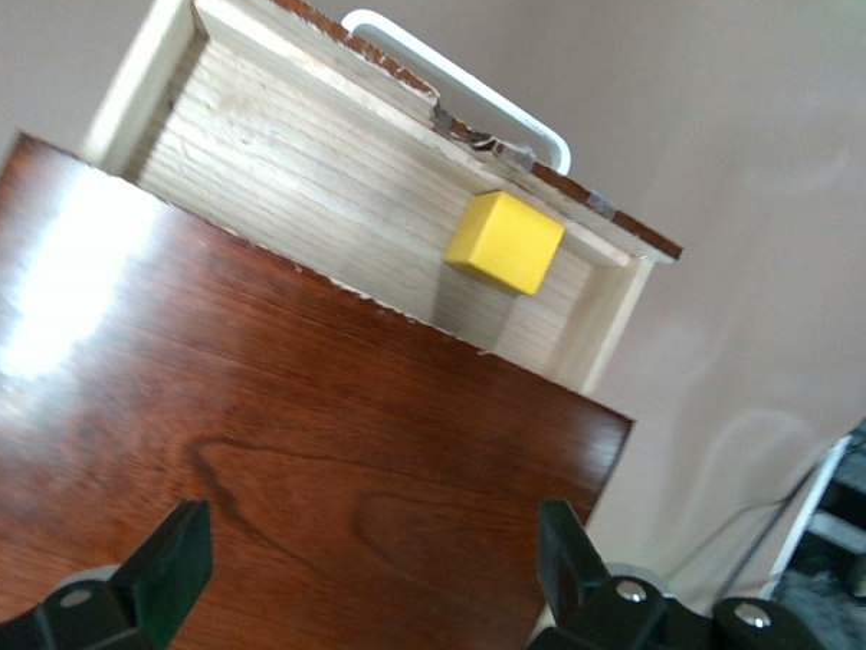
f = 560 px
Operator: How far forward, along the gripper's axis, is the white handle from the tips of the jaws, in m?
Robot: 0.184 m
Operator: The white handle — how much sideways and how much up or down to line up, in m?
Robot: 0.016 m right, 0.201 m up
